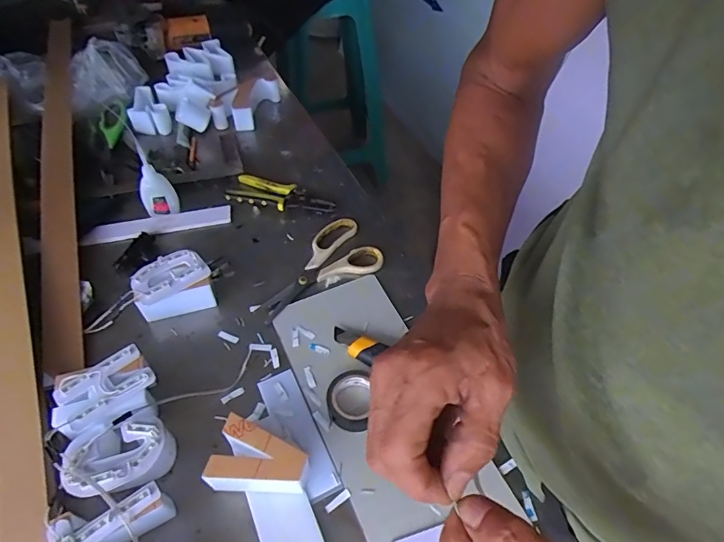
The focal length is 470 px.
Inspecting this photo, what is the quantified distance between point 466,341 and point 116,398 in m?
0.358

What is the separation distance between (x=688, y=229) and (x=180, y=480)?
454mm

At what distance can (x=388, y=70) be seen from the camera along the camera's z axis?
166.1cm

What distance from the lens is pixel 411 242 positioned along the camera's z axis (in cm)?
185.7

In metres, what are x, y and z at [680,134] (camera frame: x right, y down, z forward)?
(0.130, -0.056, 0.191)

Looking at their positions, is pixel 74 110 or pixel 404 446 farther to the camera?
pixel 74 110

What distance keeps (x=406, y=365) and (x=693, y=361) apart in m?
0.130

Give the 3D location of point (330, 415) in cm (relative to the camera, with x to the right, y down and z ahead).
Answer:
(-3.2, 14.6, 47.1)

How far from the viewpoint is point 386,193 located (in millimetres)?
1757

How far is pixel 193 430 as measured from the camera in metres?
0.475

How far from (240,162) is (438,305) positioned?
1.727ft

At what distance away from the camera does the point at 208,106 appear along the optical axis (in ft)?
2.561

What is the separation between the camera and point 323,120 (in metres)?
1.810

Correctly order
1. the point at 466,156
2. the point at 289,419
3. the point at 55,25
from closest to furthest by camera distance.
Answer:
the point at 466,156 < the point at 289,419 < the point at 55,25

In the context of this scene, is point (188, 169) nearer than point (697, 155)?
No

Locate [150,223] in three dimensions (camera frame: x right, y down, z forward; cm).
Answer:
(-29.3, -6.6, 65.0)

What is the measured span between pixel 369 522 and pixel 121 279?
1.358 ft

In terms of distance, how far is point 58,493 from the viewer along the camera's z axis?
396 millimetres

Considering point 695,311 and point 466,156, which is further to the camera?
point 466,156

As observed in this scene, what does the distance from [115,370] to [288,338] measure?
0.178 m

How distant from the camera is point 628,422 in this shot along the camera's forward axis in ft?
0.804

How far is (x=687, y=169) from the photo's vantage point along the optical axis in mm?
189

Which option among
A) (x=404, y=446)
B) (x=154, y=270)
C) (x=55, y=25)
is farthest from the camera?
(x=55, y=25)
